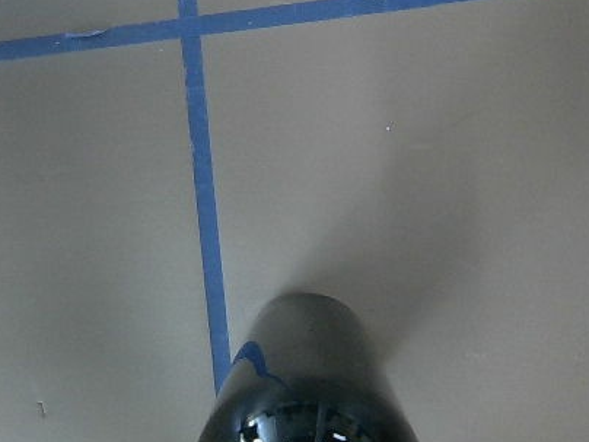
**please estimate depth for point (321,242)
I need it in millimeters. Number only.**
347

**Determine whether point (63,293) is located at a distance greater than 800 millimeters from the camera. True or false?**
False

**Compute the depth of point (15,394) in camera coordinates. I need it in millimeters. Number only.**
359

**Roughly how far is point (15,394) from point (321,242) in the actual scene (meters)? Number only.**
0.188

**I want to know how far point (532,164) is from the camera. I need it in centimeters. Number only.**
34.0

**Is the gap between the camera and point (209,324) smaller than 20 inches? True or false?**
True

